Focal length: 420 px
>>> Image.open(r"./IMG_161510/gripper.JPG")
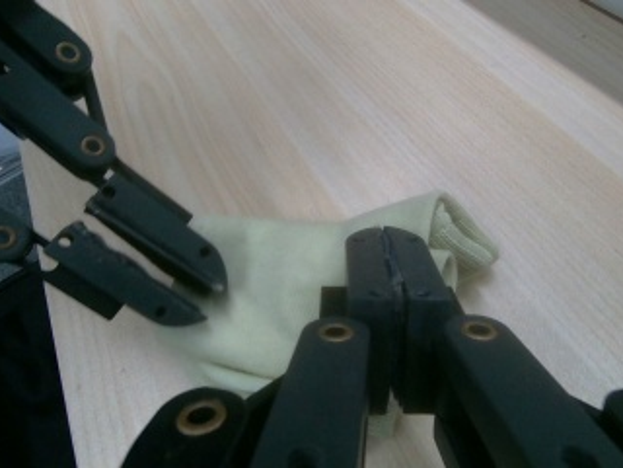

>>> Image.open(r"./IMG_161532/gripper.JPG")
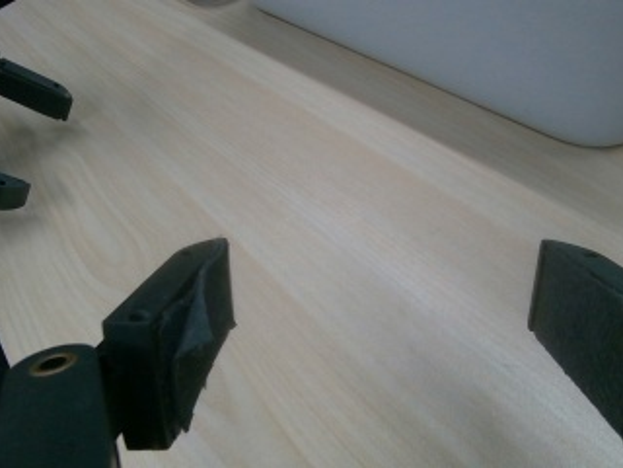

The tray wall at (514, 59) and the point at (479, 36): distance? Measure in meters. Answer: Approx. 0.018 metres.
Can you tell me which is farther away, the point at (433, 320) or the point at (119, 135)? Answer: The point at (119, 135).
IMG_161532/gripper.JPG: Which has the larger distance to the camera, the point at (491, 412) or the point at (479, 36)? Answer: The point at (479, 36).
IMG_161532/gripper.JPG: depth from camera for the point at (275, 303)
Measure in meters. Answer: Approx. 0.183 metres.
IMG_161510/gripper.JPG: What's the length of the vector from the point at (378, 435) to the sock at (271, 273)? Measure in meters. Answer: Approx. 0.049 metres.
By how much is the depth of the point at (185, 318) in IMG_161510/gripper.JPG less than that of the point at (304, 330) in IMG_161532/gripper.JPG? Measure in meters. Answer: 0.068 metres.
